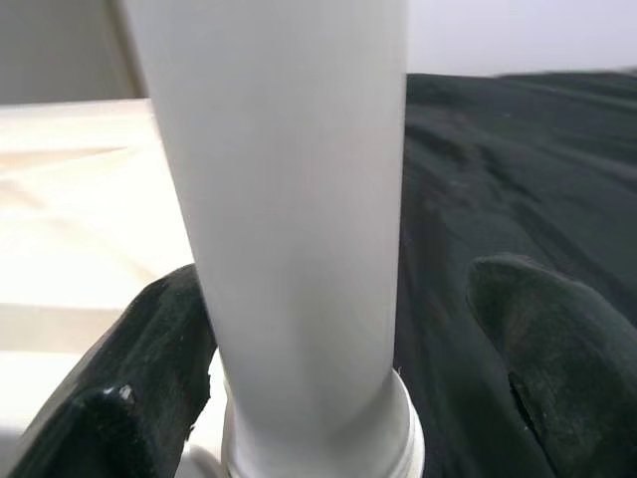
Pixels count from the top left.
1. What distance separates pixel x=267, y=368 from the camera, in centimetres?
6.7 cm
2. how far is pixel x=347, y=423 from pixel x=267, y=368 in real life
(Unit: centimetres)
1.9 cm
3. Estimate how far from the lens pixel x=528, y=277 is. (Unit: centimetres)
7.8 cm
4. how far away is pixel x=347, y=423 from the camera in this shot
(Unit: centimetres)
7.3 cm
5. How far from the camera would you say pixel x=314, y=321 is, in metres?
0.062 m
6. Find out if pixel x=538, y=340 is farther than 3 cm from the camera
Yes
